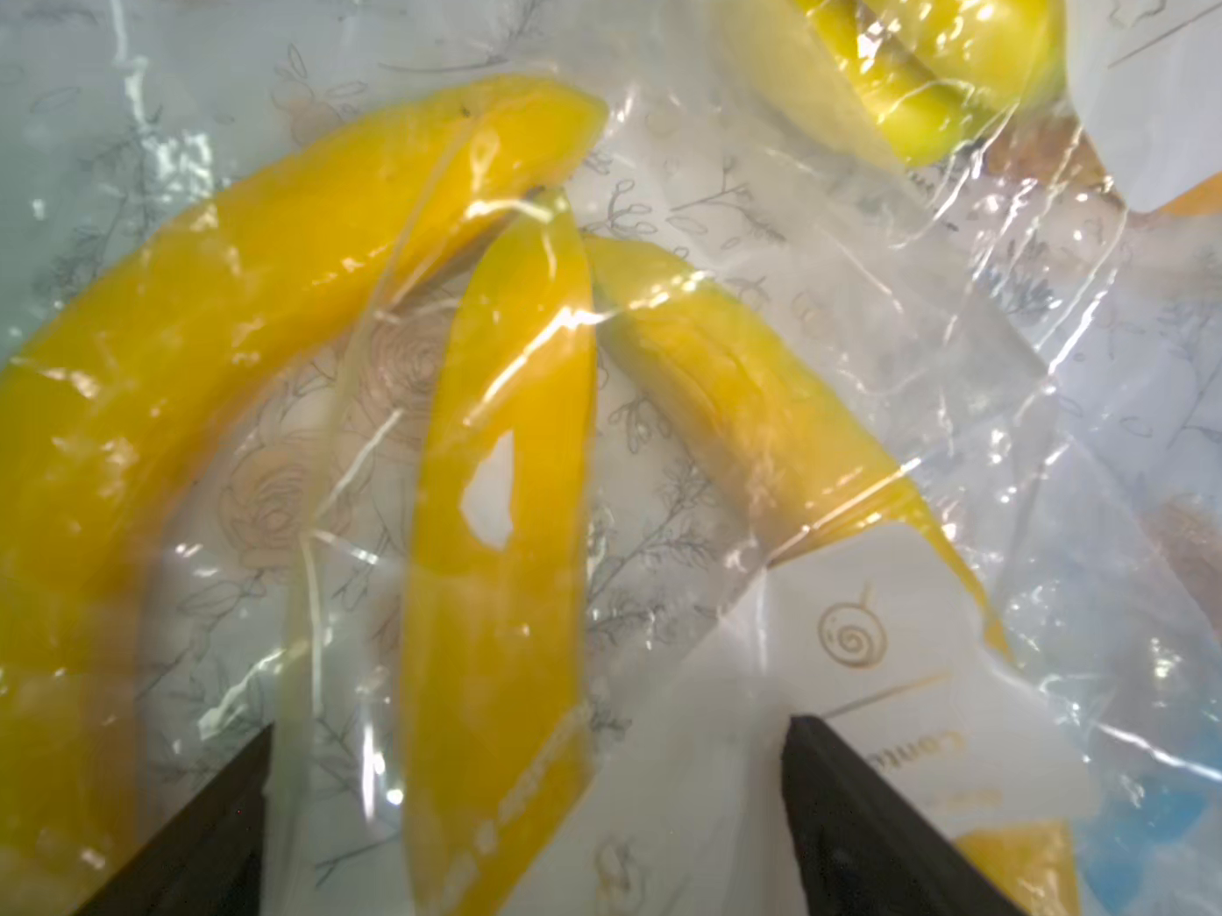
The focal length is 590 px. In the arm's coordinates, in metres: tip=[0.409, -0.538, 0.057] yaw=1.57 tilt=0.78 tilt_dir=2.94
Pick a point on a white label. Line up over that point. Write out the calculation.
White label: pixel (1218, 5)
Spot straight below the gripper: (505, 710)
Offset right in the picture ≈ 0.129 m
Offset up in the picture ≈ 0.125 m
Picture right, in the arm's axes = (cos(yaw), sin(yaw)) = (cos(1.57), sin(1.57)) = (0.001, 1.000)
Picture up, in the arm's axes = (-sin(yaw), cos(yaw)) = (-1.000, 0.001)
Move = offset right × picture right + offset up × picture up = 0.129 × (0.001, 1.000) + 0.125 × (-1.000, 0.001) = (-0.125, 0.129) m
New position = tip + move = (0.409, -0.538) + (-0.125, 0.129) = (0.284, -0.409) m
Length of the move = √((-0.125)² + 0.129²) = 0.180 m
Already lined up (within 0.02 m)? 0.180 ≥ 0.02, so no
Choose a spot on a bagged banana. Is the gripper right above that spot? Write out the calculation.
Bagged banana: pixel (166, 370)
Spot straight below the gripper: (505, 710)
Offset right in the picture ≈ -0.067 m
Offset up in the picture ≈ 0.060 m
Picture right, in the arm's axes = (cos(yaw), sin(yaw)) = (cos(1.57), sin(1.57)) = (0.001, 1.000)
Picture up, in the arm's axes = (-sin(yaw), cos(yaw)) = (-1.000, 0.001)
Move = offset right × picture right + offset up × picture up = -0.067 × (0.001, 1.000) + 0.060 × (-1.000, 0.001) = (-0.060, -0.067) m
New position = tip + move = (0.409, -0.538) + (-0.060, -0.067) = (0.349, -0.605) m
Length of the move = √((-0.060)² + (-0.067)²) = 0.090 m
Lined up (within 0.02 m)? 0.090 ≥ 0.02, so no
